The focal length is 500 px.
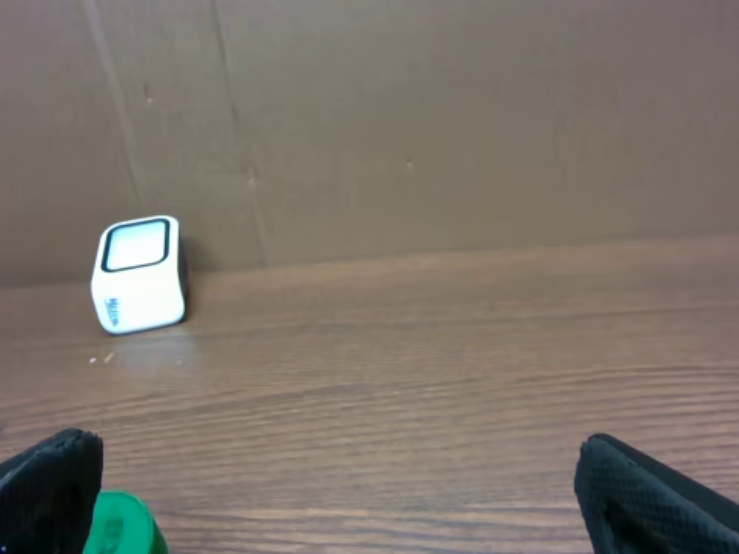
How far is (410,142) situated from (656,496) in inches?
20.93

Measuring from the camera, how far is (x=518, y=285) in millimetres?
533

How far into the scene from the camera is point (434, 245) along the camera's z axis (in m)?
0.63

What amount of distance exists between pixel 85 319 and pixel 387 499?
1.423ft

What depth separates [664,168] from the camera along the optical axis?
57.7 centimetres

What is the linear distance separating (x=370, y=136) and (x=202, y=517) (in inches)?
16.69

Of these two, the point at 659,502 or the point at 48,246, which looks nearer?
the point at 659,502

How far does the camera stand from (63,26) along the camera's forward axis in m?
0.53

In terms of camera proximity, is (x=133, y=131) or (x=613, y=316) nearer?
(x=613, y=316)

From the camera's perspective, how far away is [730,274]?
0.51m

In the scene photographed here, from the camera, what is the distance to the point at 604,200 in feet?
1.95

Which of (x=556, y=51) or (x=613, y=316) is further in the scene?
(x=556, y=51)

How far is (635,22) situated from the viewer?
513 mm

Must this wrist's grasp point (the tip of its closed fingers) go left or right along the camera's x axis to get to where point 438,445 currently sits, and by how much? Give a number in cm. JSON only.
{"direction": "right", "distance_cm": 5.2}

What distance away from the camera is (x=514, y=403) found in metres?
0.37

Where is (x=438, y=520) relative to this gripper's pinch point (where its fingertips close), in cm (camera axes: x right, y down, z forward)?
(4.5, 10.5, 19.3)

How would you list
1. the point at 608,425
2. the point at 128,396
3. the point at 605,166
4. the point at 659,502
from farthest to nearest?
the point at 605,166, the point at 128,396, the point at 608,425, the point at 659,502

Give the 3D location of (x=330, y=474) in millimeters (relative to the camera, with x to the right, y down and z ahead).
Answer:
(-26, 129, 324)

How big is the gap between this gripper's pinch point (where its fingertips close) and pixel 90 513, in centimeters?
4.8

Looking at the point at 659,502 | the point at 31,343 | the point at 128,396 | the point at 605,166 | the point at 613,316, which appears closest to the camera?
the point at 659,502

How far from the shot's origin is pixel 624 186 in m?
0.59

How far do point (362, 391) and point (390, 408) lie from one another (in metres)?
0.03

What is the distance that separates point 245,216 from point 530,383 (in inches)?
15.54

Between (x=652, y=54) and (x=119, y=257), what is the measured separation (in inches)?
23.56

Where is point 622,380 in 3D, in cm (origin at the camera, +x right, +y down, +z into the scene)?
(18.9, 7.8, 38.2)

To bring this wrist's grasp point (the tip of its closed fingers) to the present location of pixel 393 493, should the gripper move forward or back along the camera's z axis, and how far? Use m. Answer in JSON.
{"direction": "forward", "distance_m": 0.212}

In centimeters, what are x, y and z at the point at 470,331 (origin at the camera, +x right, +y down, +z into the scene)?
(9.1, 5.0, 46.2)
